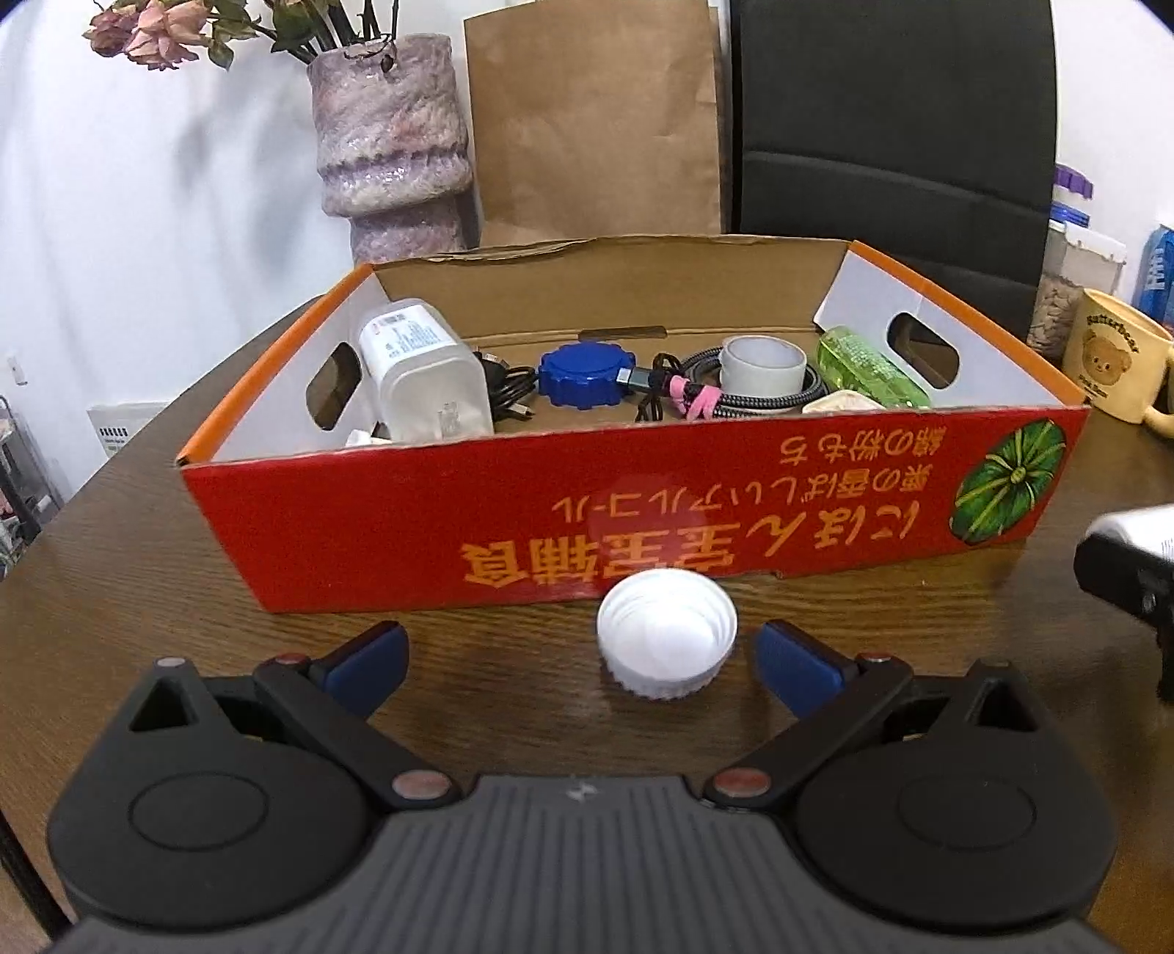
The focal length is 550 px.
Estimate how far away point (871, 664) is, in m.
0.09
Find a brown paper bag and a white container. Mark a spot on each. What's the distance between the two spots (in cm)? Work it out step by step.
Brown paper bag: pixel (593, 97), depth ≈ 34.4 cm
White container: pixel (430, 382), depth ≈ 19.7 cm
Difference across the image ≈ 26.9 cm
Depth difference = 34.4 − 19.7 = 14.7 cm
Straight-line distance = √(difference across the image² + depth difference²) = √(26.9² + 14.7²) = 30.7 cm
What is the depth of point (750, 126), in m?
0.30
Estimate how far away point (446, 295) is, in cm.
33.2
